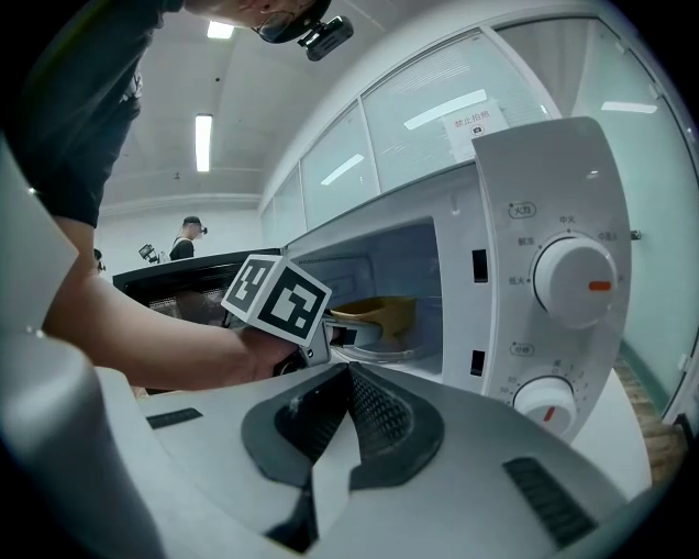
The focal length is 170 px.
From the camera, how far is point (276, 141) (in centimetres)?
221.8

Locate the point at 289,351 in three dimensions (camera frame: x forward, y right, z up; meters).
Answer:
(0.146, -0.057, -0.069)

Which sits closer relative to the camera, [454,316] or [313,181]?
[454,316]

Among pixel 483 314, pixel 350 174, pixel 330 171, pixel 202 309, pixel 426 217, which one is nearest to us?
pixel 483 314

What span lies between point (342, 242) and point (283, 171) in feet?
8.581

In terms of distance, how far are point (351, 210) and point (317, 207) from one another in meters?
1.584

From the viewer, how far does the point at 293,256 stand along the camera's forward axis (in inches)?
11.98

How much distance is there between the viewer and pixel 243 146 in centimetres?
225.4

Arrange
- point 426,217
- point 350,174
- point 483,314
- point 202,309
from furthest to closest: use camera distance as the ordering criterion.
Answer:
point 350,174, point 202,309, point 426,217, point 483,314

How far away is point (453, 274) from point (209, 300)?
0.366m

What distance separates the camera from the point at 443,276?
0.404 feet

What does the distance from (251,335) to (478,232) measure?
7.97 inches

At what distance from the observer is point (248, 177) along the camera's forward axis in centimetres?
295.0

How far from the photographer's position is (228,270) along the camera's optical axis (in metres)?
0.262

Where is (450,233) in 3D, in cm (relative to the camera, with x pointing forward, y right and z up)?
(11.2, 7.5, 3.5)

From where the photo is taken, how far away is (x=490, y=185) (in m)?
0.070

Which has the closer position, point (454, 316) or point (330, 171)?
point (454, 316)

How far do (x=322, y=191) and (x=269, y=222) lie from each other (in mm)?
1752

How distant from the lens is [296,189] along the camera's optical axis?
1.872m

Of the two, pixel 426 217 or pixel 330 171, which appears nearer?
pixel 426 217

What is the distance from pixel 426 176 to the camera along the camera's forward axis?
0.111 meters

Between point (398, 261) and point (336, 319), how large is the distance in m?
0.296

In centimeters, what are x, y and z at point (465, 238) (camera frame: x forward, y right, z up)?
(10.4, 8.3, 2.9)
